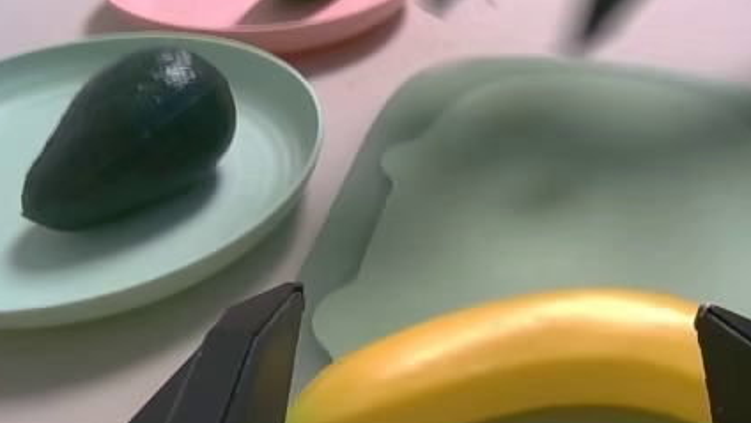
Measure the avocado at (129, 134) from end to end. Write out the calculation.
Actual size ≈ 8.2 cm
Edge pixels: (27, 176), (231, 93)
Size in the image = √((231 - 27)² + (176 - 93)²) = 220 px
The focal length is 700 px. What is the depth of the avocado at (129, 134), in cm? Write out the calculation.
Depth = focal length · actual size / size in the image = 700 · 8.2 / 220 = 26.1 cm
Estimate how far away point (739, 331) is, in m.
0.110
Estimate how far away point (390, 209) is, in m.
0.300
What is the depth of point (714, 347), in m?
0.118
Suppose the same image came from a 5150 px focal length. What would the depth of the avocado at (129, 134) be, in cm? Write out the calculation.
Depth = focal length · actual size / size in the image = 5150 · 8.2 / 220 = 192.0 cm
